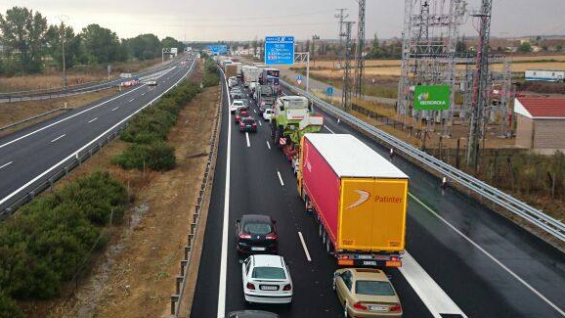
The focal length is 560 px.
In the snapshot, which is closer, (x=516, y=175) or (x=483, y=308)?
(x=483, y=308)

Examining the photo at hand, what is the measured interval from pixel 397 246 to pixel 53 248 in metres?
11.9

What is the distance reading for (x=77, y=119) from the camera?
56646 mm

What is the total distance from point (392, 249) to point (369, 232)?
3.05 ft

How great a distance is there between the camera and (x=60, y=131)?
48.7 m

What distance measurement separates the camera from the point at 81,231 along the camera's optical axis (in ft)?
70.2

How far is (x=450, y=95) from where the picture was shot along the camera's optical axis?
52509 mm

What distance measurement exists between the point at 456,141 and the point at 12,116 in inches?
1713

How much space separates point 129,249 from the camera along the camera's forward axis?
22.5 m

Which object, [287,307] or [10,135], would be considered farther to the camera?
[10,135]

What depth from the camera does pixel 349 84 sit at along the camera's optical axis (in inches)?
3084

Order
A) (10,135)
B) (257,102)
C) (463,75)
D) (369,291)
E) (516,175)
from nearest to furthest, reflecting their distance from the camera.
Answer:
(369,291) < (516,175) < (10,135) < (463,75) < (257,102)

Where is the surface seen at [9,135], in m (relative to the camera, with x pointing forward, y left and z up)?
(46.08, 23.76, 2.06)

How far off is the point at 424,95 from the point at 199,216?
33.4 m

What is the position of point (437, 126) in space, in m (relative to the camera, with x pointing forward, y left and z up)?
(61.85, -16.32, 3.41)

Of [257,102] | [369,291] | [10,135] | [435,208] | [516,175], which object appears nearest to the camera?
[369,291]

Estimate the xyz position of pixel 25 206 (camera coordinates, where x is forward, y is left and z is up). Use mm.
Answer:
(23561, 11392, -2127)

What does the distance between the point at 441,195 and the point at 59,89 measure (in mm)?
61381

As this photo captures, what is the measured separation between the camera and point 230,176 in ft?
111

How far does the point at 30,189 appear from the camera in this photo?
93.1 ft

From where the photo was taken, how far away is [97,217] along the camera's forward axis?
24457mm

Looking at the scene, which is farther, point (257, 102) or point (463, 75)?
point (257, 102)

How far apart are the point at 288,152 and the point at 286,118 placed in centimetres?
434
